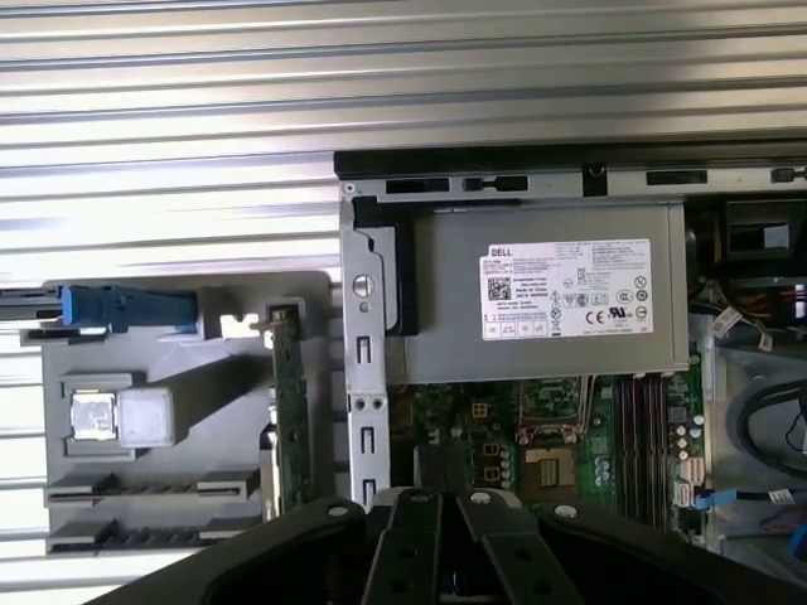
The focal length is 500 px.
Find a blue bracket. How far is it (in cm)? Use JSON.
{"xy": [116, 308], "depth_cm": 24.5}
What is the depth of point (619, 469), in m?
0.366
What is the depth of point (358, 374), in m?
0.208
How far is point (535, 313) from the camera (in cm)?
22.3
